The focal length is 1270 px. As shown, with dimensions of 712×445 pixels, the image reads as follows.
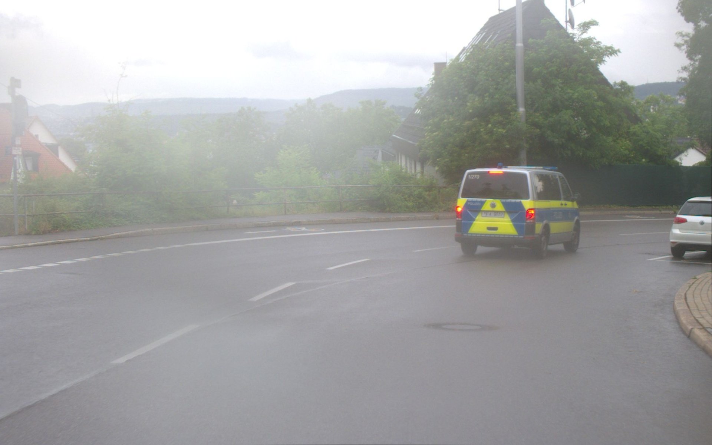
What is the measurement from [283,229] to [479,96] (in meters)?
16.3

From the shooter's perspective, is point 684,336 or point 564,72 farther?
point 564,72

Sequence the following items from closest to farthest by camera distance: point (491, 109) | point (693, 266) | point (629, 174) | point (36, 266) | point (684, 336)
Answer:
point (684, 336) < point (36, 266) < point (693, 266) < point (491, 109) < point (629, 174)

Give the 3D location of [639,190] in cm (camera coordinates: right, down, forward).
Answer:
(1173, -111, 5216)

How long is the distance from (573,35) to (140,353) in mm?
38943

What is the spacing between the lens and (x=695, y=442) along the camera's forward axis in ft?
26.5

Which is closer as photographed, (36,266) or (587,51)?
(36,266)

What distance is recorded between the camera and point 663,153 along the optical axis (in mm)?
53243

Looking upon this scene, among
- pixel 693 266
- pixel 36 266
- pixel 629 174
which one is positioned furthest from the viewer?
pixel 629 174

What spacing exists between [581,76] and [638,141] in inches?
234

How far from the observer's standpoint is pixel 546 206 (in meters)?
26.8

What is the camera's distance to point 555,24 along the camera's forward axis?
54152 mm

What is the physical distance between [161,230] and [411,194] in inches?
521

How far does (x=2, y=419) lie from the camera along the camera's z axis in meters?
8.65

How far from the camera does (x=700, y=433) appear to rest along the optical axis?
27.9 ft

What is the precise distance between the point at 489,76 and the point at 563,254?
19.4m

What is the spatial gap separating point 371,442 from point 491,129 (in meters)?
39.5

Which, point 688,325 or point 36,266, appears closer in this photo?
point 688,325

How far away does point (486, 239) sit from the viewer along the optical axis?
88.2 ft

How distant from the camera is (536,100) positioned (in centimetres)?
4729

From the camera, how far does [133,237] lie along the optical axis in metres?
29.2

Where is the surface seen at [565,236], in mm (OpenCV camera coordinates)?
(4732, 408, 28414)

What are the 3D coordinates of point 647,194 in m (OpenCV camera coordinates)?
(12.19, -0.96, 52.72)
